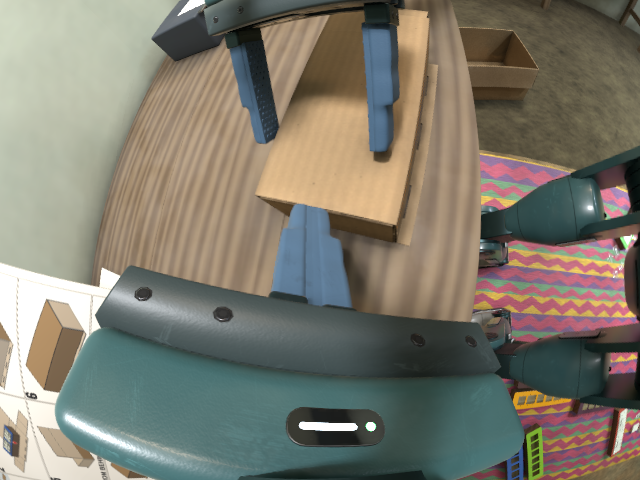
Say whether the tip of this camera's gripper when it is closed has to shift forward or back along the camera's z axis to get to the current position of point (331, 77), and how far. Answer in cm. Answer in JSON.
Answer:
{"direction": "forward", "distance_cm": 2.9}

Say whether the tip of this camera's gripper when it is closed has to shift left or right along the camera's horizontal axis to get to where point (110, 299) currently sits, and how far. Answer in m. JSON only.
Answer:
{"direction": "left", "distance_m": 0.042}

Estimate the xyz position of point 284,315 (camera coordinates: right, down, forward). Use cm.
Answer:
(-0.9, 1.8, 6.2)

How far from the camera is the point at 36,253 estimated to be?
228mm

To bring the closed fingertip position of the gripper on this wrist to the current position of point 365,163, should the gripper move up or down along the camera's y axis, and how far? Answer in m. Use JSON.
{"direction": "up", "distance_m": 0.037}

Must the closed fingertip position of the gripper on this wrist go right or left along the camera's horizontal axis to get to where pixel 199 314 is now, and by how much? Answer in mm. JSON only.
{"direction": "left", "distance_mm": 20}

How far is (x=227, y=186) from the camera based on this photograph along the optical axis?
0.879 feet

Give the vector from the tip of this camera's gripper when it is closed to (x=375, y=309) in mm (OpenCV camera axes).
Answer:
(52, 67, 54)

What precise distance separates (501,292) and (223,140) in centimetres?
104.6

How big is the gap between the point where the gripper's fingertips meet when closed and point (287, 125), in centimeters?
8.1

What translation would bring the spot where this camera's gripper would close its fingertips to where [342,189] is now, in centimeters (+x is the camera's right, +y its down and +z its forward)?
(2.1, -2.0, 1.0)

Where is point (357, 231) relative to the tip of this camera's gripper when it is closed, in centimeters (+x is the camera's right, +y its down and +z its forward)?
(3.6, 0.4, 5.2)

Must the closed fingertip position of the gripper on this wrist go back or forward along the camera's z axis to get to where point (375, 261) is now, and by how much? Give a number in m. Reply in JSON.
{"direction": "forward", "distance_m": 0.061}

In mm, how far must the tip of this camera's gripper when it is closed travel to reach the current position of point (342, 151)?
54

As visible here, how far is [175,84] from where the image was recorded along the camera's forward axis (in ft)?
1.13

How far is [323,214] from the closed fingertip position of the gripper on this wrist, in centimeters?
1.5

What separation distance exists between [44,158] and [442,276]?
1.688ft

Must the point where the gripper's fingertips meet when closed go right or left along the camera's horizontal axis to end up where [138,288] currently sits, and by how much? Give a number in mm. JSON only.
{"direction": "left", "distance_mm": 37}

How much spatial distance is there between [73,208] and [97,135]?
12.5 cm

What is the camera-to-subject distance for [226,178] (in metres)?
0.27
